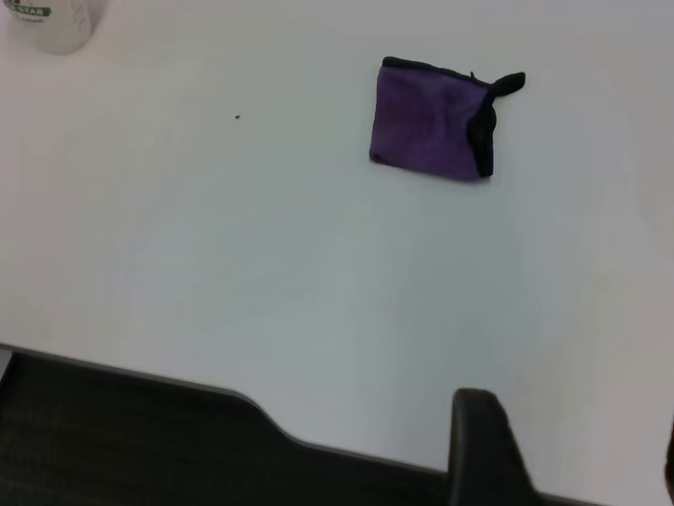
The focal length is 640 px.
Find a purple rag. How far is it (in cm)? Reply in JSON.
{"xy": [434, 127], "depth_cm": 55.6}
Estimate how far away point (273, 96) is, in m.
0.59
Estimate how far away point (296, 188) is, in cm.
54.2
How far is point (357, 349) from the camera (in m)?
0.48
